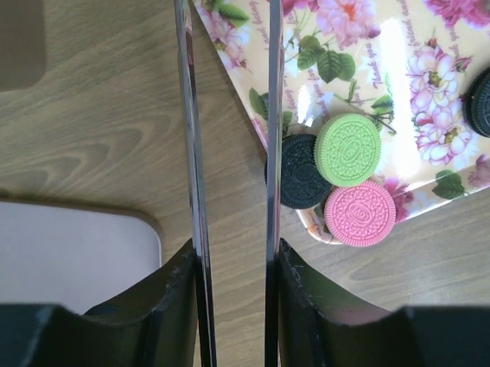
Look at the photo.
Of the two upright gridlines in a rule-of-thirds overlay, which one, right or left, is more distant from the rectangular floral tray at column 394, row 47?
Left.
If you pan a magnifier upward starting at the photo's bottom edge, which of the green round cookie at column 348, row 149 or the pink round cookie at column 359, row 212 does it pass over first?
The pink round cookie.
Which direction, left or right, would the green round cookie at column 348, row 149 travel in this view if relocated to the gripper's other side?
Left.
